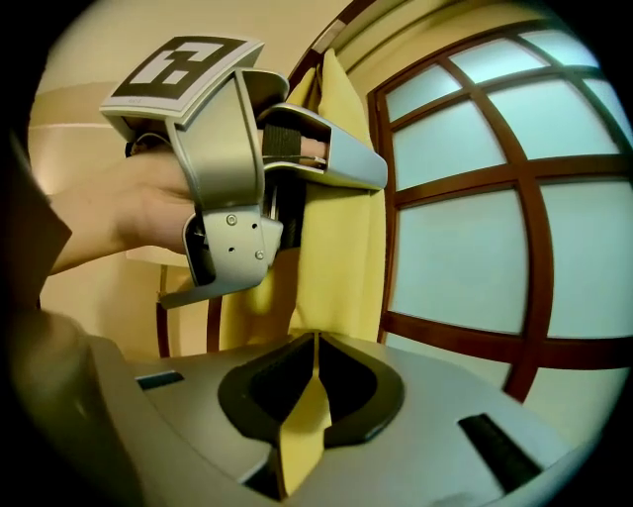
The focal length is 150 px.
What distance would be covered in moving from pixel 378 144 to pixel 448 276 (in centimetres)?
39.8

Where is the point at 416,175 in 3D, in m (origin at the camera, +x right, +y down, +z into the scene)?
(0.220, -0.176, 0.273)

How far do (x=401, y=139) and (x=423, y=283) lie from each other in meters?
0.37

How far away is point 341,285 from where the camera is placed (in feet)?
0.34

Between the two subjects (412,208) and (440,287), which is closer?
(440,287)

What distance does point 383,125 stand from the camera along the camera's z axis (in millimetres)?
356

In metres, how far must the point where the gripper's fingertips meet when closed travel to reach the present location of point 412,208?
0.30

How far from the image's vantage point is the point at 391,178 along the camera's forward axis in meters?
0.32

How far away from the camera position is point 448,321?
18.5cm

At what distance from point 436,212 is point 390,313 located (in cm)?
21.6

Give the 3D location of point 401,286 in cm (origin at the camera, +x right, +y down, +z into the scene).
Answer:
(16.4, 6.2, 26.9)

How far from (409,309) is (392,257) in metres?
0.11

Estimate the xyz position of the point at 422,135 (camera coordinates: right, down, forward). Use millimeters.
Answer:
(257, -294, 261)

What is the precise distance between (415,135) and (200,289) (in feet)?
1.63

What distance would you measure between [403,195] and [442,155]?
0.415 ft

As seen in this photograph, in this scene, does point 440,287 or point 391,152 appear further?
point 391,152

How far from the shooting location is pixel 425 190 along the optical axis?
253 millimetres

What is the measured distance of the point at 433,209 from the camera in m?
0.24

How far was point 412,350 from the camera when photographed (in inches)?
8.59

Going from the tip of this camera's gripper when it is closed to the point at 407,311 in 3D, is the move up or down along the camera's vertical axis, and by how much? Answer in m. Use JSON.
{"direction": "down", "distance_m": 0.053}

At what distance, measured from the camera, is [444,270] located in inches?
8.25

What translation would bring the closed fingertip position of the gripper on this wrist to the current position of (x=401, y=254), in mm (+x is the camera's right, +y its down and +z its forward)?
(177, -53, 175)

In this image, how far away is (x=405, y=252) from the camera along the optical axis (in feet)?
0.91
